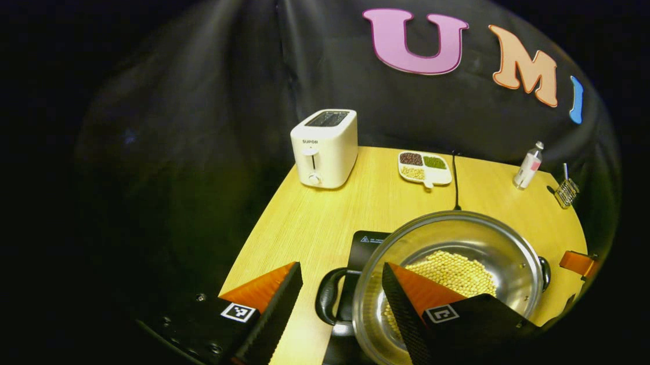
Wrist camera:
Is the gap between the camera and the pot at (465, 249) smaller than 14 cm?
no
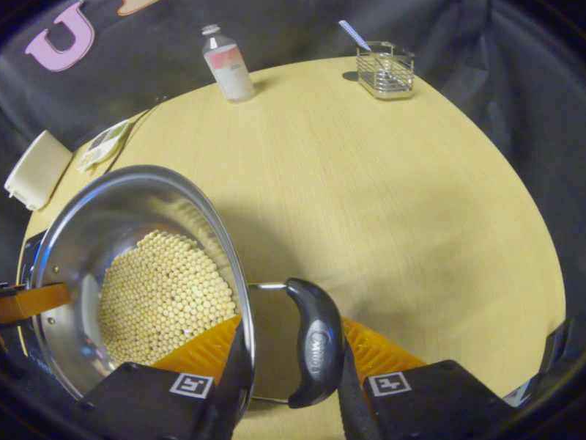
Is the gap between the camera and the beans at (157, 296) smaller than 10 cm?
no
